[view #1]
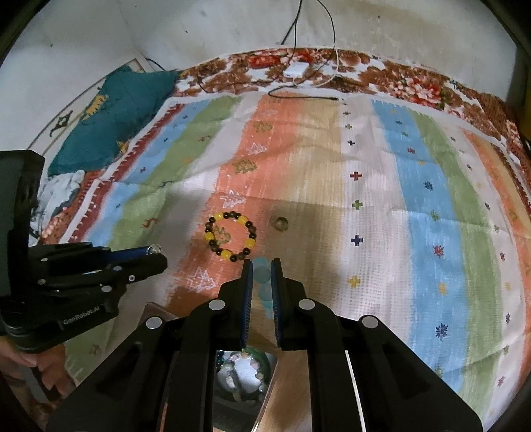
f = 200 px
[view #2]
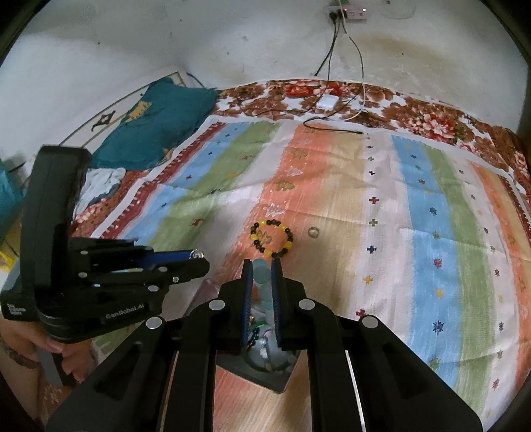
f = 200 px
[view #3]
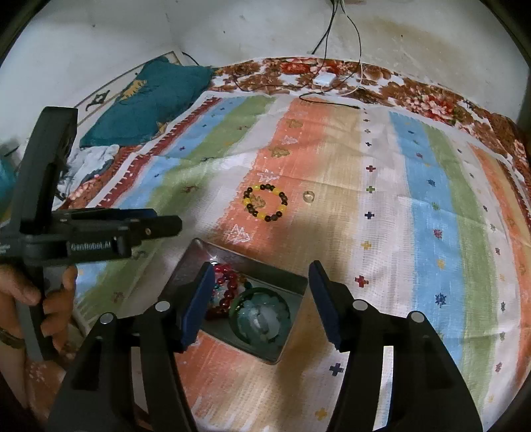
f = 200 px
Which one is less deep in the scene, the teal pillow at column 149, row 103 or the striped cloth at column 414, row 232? the striped cloth
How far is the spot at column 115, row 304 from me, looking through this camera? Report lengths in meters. approximately 0.237 m
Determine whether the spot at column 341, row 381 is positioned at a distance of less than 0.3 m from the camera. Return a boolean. true
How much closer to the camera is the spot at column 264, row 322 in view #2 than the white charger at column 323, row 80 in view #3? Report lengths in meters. 0.411 m
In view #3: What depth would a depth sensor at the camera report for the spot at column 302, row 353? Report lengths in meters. approximately 0.190 m
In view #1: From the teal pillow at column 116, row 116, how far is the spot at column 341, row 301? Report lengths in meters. approximately 0.792 m
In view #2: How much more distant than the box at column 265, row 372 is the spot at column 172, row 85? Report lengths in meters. approximately 0.630 m
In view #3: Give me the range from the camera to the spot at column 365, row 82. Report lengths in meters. approximately 0.613 m
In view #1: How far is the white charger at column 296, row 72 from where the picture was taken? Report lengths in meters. approximately 0.594 m
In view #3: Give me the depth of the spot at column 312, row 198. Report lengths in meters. approximately 0.333 m
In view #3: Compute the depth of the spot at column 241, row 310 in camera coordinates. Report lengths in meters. approximately 0.232 m
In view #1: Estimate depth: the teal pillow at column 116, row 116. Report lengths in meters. approximately 0.497 m
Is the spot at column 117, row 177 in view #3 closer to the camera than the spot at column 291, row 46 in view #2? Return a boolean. true
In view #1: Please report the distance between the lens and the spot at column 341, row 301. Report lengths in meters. approximately 0.207 m
